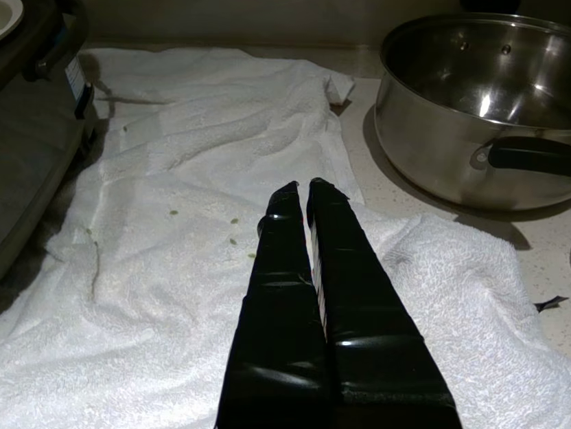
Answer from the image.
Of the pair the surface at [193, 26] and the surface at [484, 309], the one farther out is the surface at [193, 26].
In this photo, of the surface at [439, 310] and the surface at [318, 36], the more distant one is the surface at [318, 36].
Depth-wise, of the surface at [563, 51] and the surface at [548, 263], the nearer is the surface at [548, 263].
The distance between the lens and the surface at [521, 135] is 35.4 centimetres.
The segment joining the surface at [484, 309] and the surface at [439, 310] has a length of 3.0 centimetres.
